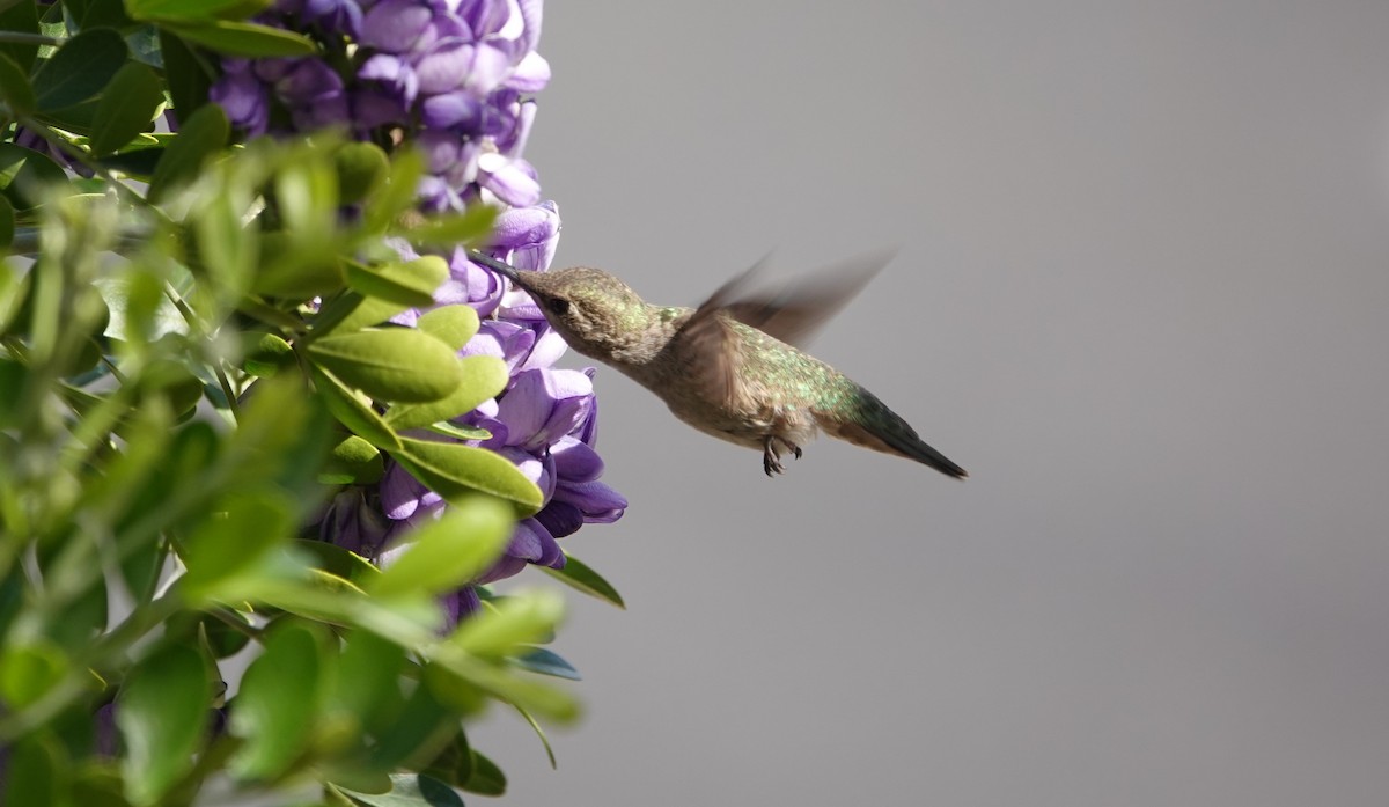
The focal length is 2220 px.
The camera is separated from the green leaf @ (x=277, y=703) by 0.36 m.
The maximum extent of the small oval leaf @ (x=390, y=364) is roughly 0.03 m.
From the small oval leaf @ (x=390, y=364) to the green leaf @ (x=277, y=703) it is 0.07 m.
